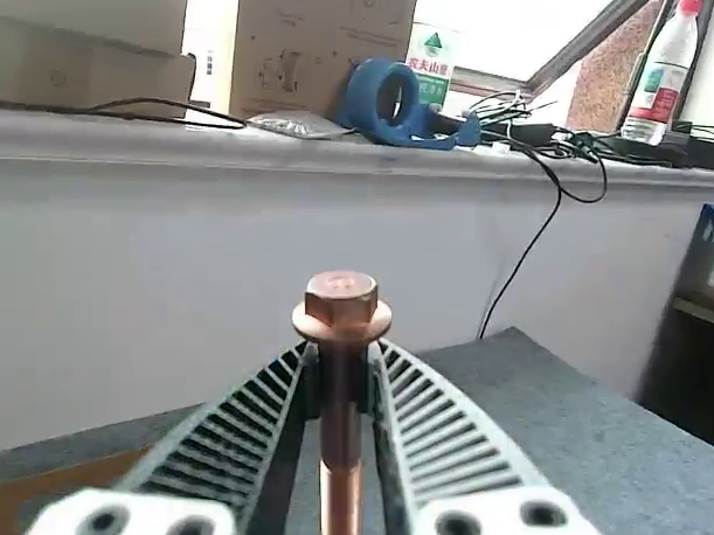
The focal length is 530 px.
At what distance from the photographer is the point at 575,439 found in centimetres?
57.3

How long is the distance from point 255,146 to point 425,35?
0.27m

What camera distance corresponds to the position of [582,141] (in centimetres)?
75.6

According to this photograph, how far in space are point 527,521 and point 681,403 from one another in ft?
4.56

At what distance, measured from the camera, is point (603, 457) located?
0.55 metres

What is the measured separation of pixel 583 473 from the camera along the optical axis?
522 millimetres

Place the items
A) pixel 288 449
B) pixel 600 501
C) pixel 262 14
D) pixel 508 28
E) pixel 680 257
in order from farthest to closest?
pixel 508 28, pixel 680 257, pixel 600 501, pixel 262 14, pixel 288 449

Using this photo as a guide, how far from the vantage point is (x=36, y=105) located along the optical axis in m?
0.30

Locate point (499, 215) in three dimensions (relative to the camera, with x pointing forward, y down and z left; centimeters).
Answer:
(67.5, -6.6, -18.1)

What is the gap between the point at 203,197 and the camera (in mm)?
416

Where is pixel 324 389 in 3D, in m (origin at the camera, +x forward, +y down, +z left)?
(0.126, 0.029, 0.008)

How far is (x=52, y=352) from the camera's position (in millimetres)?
391

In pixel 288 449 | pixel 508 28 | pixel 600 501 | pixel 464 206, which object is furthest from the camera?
pixel 508 28

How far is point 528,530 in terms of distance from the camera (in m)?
0.07

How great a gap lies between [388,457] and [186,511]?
3.5cm

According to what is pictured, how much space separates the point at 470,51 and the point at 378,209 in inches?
28.74

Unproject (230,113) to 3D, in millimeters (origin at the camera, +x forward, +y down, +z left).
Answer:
(453, -132, 109)

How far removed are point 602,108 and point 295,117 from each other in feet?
3.41

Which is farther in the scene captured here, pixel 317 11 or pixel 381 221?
pixel 381 221

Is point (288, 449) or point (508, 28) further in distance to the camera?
point (508, 28)

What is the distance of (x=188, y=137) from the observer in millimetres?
348

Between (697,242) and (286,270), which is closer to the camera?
(286,270)

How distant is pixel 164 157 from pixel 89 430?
9.86 inches
